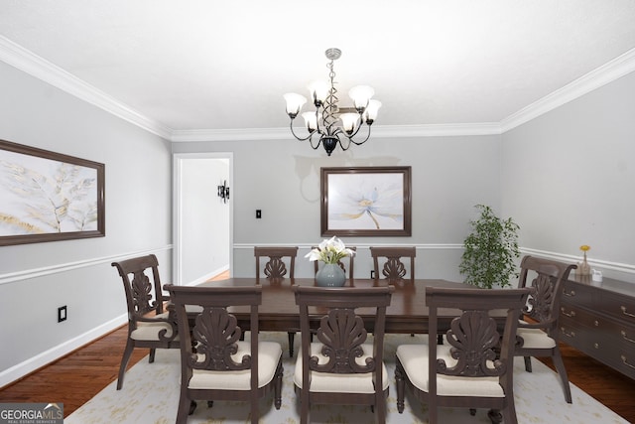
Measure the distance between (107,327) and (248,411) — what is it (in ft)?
7.46

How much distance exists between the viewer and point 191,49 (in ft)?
7.56

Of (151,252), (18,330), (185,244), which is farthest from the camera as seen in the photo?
(185,244)

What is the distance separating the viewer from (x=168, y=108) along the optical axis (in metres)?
3.63

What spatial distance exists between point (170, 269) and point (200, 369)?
3372 millimetres

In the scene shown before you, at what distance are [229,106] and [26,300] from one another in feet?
8.44

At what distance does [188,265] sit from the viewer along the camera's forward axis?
4.98 m

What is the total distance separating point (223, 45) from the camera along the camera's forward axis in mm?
2250

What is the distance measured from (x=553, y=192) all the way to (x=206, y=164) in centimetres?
523

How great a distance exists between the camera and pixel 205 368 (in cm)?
161

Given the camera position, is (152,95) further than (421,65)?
Yes

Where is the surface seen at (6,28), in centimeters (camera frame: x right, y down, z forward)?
(-208, -123, 206)

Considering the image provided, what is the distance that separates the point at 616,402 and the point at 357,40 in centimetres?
306

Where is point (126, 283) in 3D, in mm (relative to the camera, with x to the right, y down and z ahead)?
(-1339, 501, 2158)

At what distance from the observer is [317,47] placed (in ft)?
7.45

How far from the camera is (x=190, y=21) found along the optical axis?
6.46 feet

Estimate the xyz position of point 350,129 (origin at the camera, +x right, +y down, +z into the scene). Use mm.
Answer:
(269, -665, 2486)

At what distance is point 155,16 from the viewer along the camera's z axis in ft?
6.28

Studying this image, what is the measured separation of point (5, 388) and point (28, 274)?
82 centimetres

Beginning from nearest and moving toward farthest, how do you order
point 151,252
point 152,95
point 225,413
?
point 225,413
point 152,95
point 151,252

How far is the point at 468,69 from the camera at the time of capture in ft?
8.57

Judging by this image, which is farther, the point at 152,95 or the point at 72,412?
the point at 152,95

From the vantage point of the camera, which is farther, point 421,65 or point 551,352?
point 421,65
